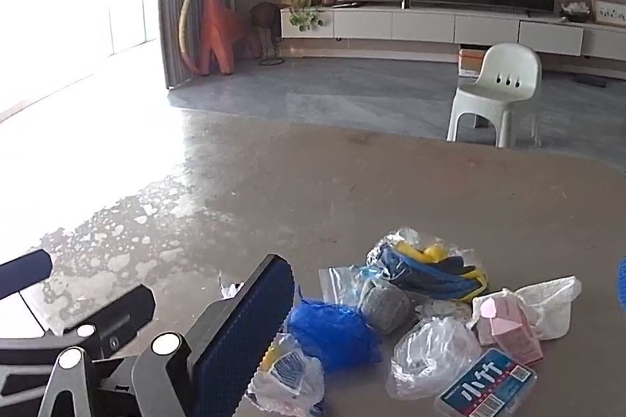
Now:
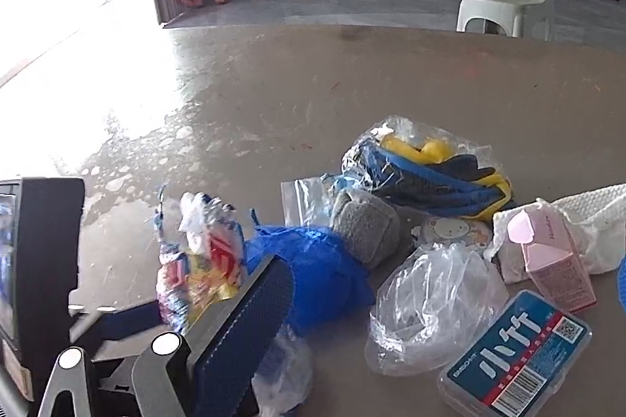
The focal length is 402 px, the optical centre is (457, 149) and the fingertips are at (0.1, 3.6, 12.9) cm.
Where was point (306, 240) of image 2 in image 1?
[340, 313]
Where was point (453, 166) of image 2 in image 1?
[446, 264]
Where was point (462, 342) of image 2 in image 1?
[450, 378]
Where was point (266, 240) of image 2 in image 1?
[310, 308]
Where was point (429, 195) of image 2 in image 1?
[429, 284]
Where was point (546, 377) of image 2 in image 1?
[504, 401]
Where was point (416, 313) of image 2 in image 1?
[421, 359]
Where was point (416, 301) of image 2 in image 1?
[422, 352]
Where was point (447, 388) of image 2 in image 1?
[440, 406]
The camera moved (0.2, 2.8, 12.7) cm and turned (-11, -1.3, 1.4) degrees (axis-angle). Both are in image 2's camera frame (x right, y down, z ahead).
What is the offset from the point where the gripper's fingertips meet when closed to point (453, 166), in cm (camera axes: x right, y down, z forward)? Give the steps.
Match in image 1: (446, 264)
Lens distortion: too large to triangulate
Depth by eye ≈ 28.5 cm
Right of the camera = (x - centre x) * depth / focal length = (453 - 457) * 28.5 / 402 = -0.3 cm
Down from the camera = (y - centre y) * depth / focal length = (166 - 149) * 28.5 / 402 = 1.2 cm
Offset = (right, down, depth) - fingertips = (-0.3, 1.2, 28.5) - (0.1, 3.6, 12.9) = (-0.4, -2.4, 15.6) cm
Would closing now pinch that exact spot? no
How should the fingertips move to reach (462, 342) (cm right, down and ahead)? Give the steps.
Match in image 1: (450, 378)
Lens distortion: too large to triangulate
Depth by eye ≈ 18.0 cm
Right of the camera ≈ 0.2 cm
Down from the camera ≈ 9.4 cm
Offset = (right, down, depth) - fingertips = (0.2, 9.4, 18.0) - (0.1, 3.6, 12.9) = (0.1, 5.8, 5.1) cm
Would closing now pinch that exact spot? no
